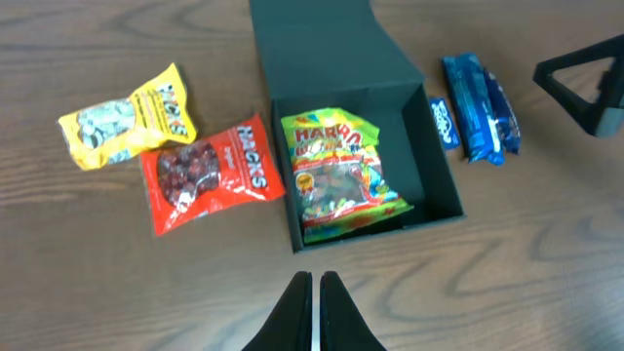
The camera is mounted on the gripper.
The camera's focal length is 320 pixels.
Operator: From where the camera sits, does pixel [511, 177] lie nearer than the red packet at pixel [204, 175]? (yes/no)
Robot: no
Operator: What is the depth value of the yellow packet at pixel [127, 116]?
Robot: 38.9 cm
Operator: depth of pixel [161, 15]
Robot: 47.7 cm
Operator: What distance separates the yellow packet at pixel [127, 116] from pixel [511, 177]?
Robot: 54.1 cm
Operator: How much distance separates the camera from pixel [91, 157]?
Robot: 37.2 cm
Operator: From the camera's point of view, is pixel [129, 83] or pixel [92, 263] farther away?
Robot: pixel [129, 83]
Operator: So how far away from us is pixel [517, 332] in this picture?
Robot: 41.3 cm
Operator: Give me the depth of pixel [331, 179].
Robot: 41.2 cm
